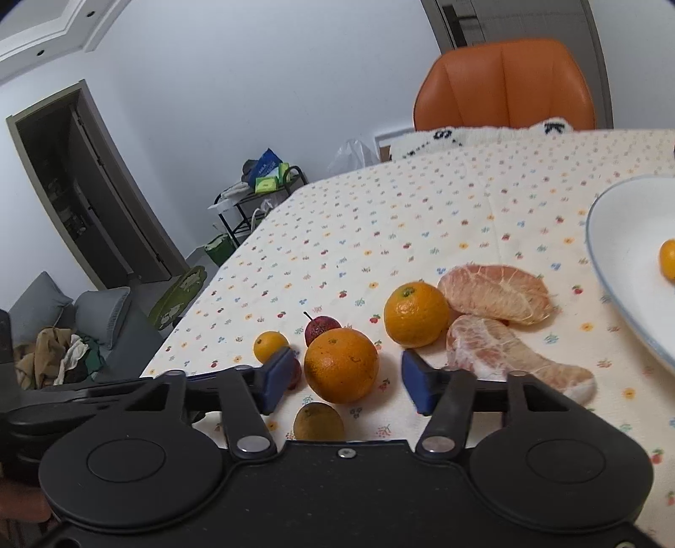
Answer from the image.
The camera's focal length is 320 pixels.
**Question:** Right or left: which direction should I push the soft peeled segment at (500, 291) to close its gap with the photo's centre line?
**Answer:** left

**Question:** Should someone behind the camera, looking the same way, grab the soft peeled segment with their right or left hand to avoid reaching across their body?
**Answer:** right

